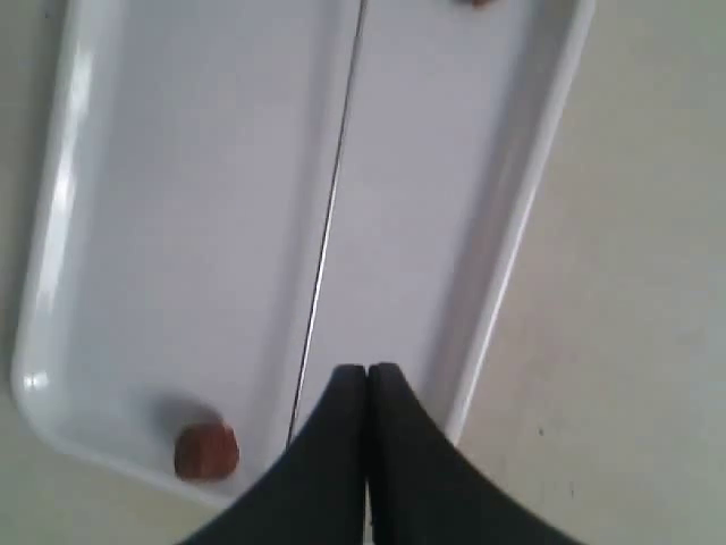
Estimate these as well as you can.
range to the point at (294, 461) ... 8.0 centimetres
farther from camera (the point at (401, 425) vs the point at (167, 136)) ... the point at (167, 136)
camera range to the point at (285, 49) ... 21.4 centimetres
measured depth of the point at (214, 236) ... 23.1 centimetres
